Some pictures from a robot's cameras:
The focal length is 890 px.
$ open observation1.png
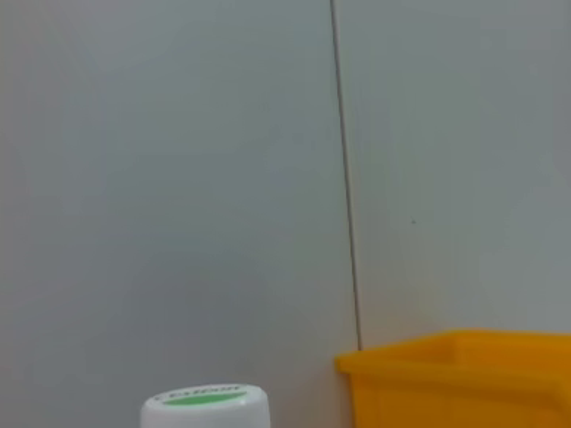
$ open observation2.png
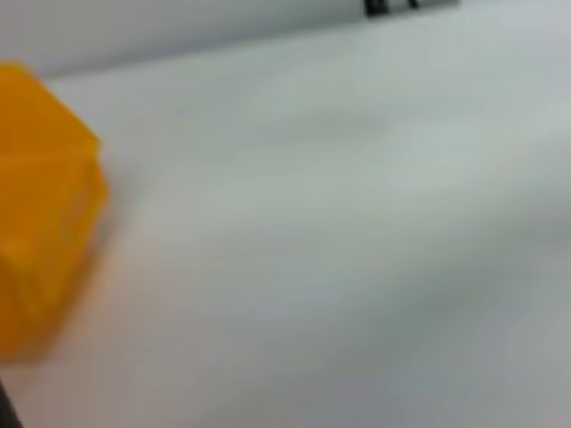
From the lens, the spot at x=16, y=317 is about forty-six centimetres away.
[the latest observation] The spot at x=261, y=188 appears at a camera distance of sixty centimetres.
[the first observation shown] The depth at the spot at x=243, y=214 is fifty-nine centimetres.
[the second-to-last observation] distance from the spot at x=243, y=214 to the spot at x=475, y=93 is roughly thirty-one centimetres
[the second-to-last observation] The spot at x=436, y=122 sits seventy-six centimetres from the camera.
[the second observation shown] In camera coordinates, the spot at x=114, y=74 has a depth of eighty-eight centimetres.
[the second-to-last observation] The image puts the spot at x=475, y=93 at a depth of eighty centimetres.
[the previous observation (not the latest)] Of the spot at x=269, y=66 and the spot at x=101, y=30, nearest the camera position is the spot at x=101, y=30.
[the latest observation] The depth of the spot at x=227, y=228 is fifty-six centimetres.
